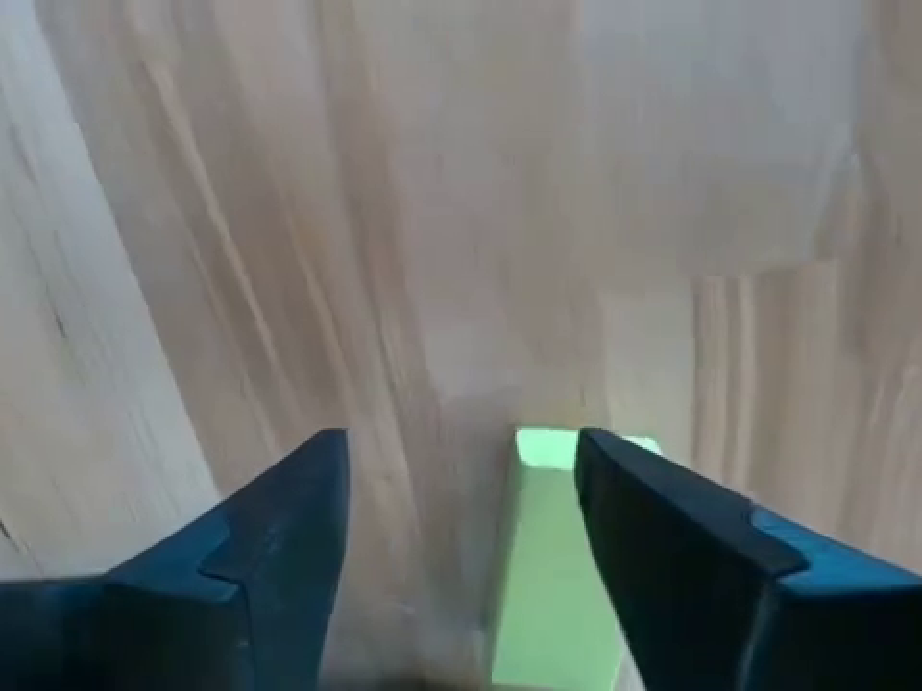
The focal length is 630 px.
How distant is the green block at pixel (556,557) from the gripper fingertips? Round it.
It measures 0.04 m.
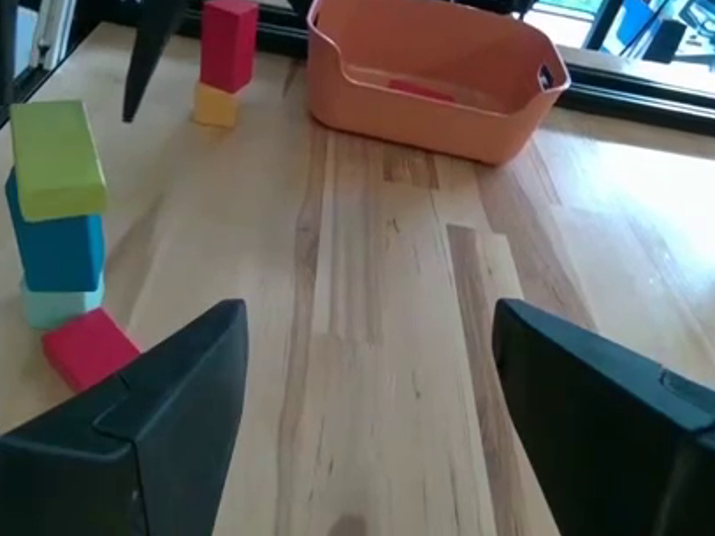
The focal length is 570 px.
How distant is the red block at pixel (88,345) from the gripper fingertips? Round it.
It measures 0.20 m.
